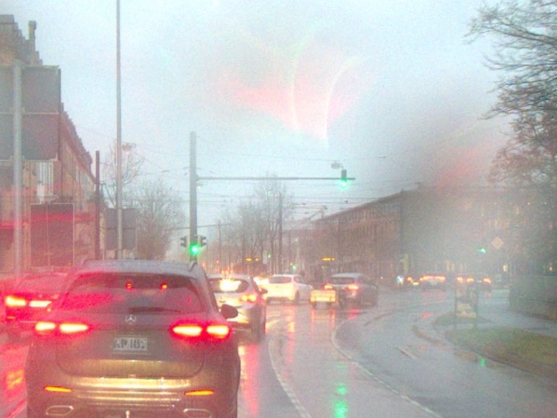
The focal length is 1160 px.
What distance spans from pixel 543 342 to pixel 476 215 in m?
6.74

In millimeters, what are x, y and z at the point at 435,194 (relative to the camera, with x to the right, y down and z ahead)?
(4142, -338, 31428)

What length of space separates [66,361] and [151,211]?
1.33 m

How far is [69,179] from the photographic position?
913cm

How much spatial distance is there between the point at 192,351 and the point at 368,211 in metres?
22.6

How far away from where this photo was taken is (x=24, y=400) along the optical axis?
9.04 meters

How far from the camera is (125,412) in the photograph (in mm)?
9053

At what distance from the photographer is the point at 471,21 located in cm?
2808

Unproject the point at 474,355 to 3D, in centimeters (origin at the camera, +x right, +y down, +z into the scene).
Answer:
(514, 368, 3100)

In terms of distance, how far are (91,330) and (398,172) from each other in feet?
75.3

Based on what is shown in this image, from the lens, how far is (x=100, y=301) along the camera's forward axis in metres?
9.15

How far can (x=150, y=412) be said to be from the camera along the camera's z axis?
9.08 metres

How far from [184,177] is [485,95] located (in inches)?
898

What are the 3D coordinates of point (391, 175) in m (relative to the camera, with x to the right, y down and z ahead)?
(3.00, -0.84, 31.53)

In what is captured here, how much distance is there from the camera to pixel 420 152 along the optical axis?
3139 cm

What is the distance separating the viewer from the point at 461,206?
103 ft

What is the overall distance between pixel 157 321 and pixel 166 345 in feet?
0.63

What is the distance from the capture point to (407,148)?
31432 mm
